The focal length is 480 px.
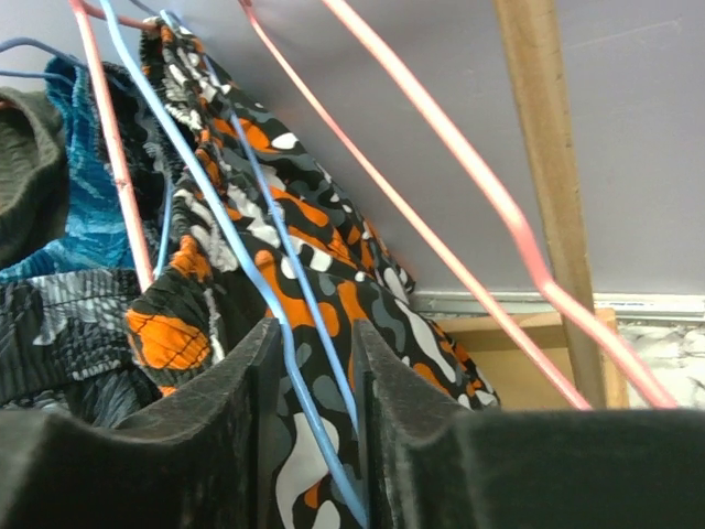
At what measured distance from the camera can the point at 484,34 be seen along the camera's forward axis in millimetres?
319

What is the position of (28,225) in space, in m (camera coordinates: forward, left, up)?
(0.306, 0.215, 0.026)

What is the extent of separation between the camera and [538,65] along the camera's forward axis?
0.155 meters

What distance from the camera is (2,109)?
38.9 centimetres

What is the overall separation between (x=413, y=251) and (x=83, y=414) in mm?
415

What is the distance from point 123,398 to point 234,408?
0.108 m

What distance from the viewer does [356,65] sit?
1.199 ft

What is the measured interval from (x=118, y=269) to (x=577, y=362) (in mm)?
253

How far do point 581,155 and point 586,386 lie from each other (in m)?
0.184

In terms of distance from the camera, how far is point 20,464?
0.101 feet

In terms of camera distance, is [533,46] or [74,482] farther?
[533,46]

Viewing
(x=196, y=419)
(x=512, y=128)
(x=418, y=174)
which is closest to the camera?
(x=196, y=419)

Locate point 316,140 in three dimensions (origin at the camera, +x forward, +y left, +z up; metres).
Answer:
(0.441, 0.033, 0.114)

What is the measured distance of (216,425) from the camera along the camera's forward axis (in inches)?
2.69

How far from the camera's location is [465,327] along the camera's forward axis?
502 mm

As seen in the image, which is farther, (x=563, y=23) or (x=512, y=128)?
(x=512, y=128)

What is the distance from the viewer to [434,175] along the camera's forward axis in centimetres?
44.3
